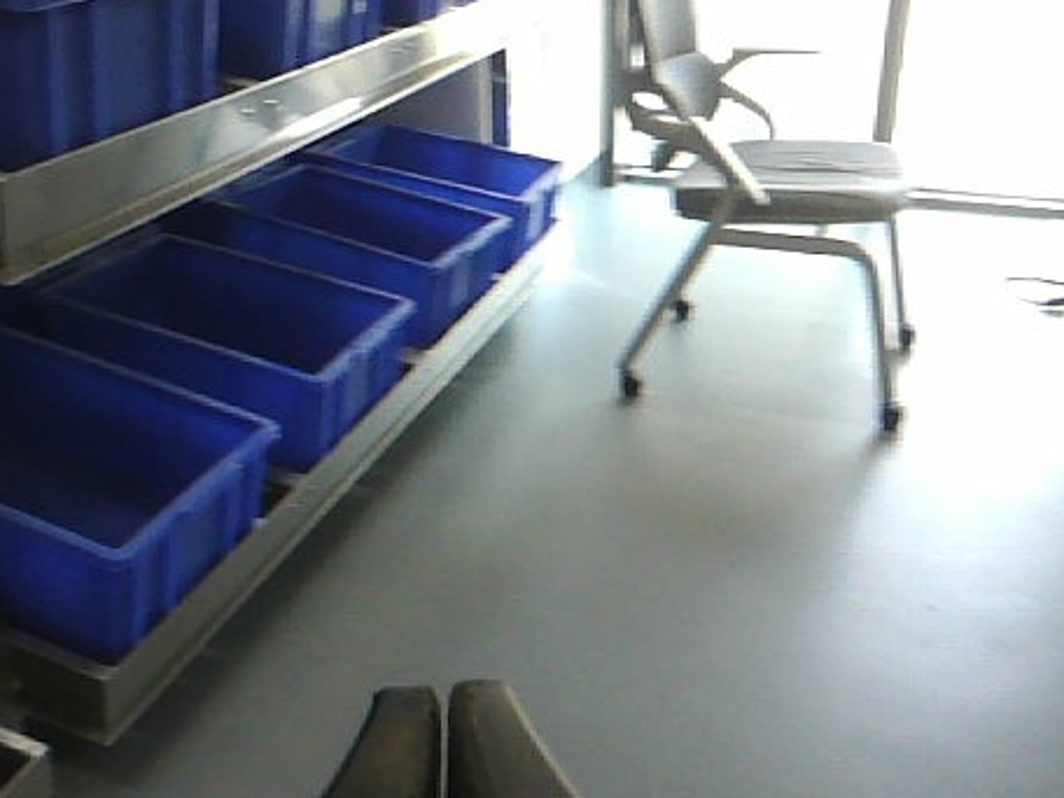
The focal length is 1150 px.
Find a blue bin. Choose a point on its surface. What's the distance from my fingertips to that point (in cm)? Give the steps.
Where the fingertips would meet: at (437, 768), depth ~ 12.0 cm
Blue bin: at (288, 344), depth ~ 199.5 cm
Forward = object depth - fingertip depth = 199.5 - 12.0 = 187.5 cm
Right of the fingertips ~ -25.6 cm
Down from the fingertips ~ -26.5 cm
Straight-line distance = sqrt(forward**2 + right**2 + down**2) = sqrt(187.5**2 + (-25.6)**2 + (-26.5)**2) = 191.1 cm
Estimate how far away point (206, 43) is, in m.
1.287
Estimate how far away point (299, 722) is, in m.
1.566
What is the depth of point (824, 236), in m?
2.278
